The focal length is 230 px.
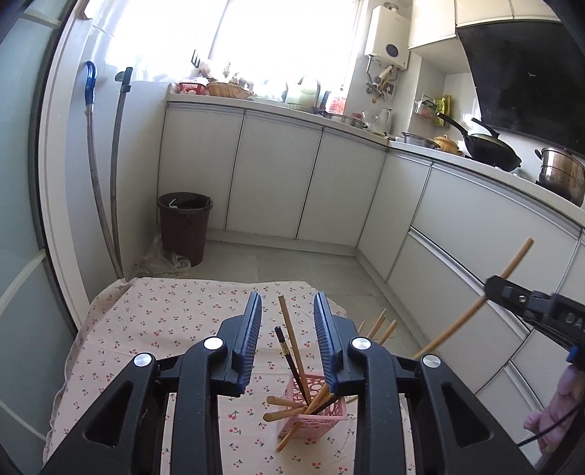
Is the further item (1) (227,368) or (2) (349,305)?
(2) (349,305)

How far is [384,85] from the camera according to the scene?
147.2 centimetres

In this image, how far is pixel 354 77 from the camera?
145.5 centimetres

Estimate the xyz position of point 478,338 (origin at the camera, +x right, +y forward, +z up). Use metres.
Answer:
(0.624, 0.542, -0.333)

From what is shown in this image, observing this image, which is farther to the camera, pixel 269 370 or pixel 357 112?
pixel 357 112

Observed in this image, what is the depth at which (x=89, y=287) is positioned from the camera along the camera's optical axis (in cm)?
46.6

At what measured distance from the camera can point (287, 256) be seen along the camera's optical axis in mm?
1338

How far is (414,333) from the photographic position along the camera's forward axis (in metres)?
0.898

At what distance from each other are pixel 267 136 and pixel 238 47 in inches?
40.48

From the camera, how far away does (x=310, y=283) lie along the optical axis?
3.778ft

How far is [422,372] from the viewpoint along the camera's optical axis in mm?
60

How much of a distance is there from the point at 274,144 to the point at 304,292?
786mm

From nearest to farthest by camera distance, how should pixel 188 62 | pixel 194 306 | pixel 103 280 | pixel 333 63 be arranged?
pixel 194 306
pixel 103 280
pixel 188 62
pixel 333 63

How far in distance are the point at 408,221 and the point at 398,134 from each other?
861 mm

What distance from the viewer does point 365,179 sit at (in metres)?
1.270

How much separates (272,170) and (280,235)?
1.235ft

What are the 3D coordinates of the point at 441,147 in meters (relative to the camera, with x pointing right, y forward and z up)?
(0.893, 1.127, 0.540)

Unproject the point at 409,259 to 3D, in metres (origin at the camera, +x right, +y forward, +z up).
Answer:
(0.537, 0.985, -0.098)

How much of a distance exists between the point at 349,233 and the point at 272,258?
0.495 m

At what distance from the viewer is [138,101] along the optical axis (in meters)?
0.614

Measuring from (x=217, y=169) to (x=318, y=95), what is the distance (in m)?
0.877

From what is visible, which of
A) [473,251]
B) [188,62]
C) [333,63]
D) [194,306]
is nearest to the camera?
[194,306]

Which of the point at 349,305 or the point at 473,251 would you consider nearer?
the point at 473,251
